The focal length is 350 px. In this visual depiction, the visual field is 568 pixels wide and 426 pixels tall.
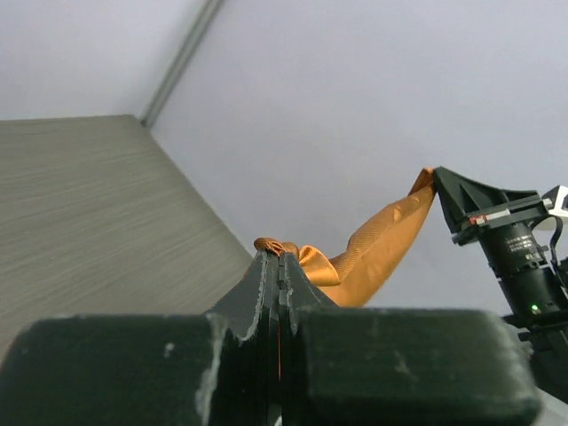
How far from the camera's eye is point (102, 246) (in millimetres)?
679

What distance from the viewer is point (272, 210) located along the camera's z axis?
933 mm

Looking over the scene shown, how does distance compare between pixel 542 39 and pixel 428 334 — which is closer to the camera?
pixel 428 334

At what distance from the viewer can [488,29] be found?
0.621 m

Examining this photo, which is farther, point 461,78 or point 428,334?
point 461,78

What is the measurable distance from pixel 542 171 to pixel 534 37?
0.236 metres

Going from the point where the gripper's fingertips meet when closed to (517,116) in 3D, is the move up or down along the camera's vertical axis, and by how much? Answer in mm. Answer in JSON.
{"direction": "up", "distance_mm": 200}

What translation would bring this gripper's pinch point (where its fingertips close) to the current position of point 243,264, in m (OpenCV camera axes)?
(-0.103, 0.110, 0.746)

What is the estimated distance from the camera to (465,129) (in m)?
0.680

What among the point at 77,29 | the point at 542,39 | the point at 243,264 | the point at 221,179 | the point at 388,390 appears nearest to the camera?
the point at 388,390

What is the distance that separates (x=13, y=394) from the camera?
0.030 m

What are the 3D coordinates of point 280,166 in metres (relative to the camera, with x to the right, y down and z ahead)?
(-0.013, -0.124, 0.888)

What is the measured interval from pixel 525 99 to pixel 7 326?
3.047 feet

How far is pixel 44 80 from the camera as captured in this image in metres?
0.705

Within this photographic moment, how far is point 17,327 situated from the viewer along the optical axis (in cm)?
51.1

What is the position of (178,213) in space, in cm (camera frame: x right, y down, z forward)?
(-26.3, -0.4, 86.4)

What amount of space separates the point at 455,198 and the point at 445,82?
35.1 cm

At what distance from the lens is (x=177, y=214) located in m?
0.857

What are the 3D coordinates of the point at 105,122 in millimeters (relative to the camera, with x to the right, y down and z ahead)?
(-469, -242, 901)

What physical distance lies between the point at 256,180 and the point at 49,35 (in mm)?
523

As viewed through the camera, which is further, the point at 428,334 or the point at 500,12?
the point at 500,12

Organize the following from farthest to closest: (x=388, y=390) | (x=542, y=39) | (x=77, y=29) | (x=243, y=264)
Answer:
(x=243, y=264) → (x=77, y=29) → (x=542, y=39) → (x=388, y=390)

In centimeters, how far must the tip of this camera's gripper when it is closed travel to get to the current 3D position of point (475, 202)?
37.3

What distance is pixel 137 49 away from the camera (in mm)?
810

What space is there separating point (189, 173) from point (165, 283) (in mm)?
407

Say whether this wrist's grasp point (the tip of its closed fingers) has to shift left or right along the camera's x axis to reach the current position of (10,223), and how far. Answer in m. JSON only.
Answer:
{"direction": "left", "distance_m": 0.471}

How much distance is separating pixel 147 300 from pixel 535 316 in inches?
24.20
